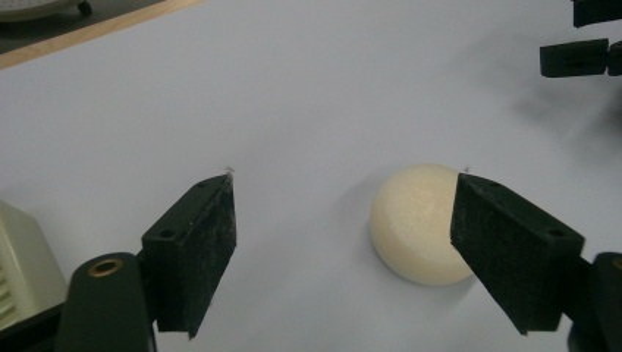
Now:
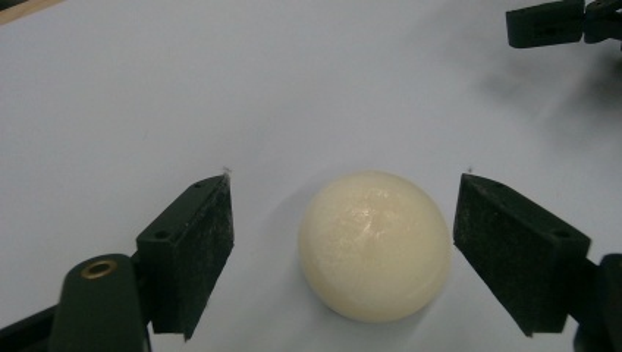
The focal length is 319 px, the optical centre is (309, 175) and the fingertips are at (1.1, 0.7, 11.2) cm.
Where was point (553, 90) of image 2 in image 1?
[582, 113]
